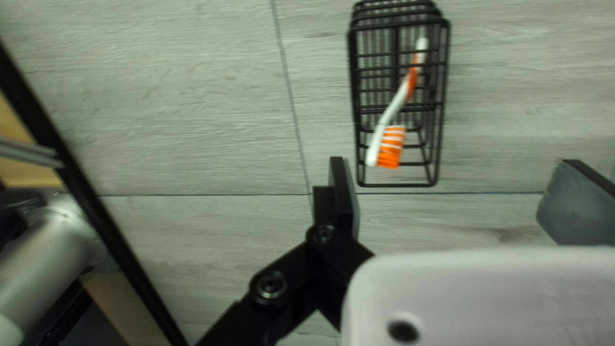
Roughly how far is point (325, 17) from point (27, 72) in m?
0.323

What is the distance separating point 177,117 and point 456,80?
28.3 cm

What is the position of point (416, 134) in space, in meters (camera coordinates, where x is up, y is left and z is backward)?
(0.039, -0.112, -0.348)

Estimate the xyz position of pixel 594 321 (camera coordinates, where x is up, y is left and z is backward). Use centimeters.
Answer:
(-2.8, -5.5, -6.6)

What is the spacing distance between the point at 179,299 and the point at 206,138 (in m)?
0.338

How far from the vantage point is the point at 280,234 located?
0.459 metres

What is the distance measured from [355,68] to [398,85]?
0.142 feet

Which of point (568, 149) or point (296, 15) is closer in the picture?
point (296, 15)

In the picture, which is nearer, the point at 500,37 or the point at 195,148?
the point at 500,37

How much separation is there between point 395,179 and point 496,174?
0.102 metres

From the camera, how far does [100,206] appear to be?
476mm

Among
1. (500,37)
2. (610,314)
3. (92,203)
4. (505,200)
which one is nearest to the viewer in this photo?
(610,314)

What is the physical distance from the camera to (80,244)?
50.8 cm

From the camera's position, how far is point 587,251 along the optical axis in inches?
3.19

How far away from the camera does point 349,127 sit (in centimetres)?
35.4

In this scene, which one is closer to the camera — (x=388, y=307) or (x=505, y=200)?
(x=388, y=307)

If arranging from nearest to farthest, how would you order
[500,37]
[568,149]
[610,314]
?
[610,314] < [500,37] < [568,149]

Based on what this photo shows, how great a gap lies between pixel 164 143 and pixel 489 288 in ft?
1.270

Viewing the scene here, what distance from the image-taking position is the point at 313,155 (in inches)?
14.95

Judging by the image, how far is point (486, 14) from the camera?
27.8cm

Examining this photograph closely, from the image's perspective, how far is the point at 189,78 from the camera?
34.7 cm

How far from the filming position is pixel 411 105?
31.2 centimetres

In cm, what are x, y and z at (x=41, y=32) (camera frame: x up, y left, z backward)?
(13.9, 26.0, -34.0)
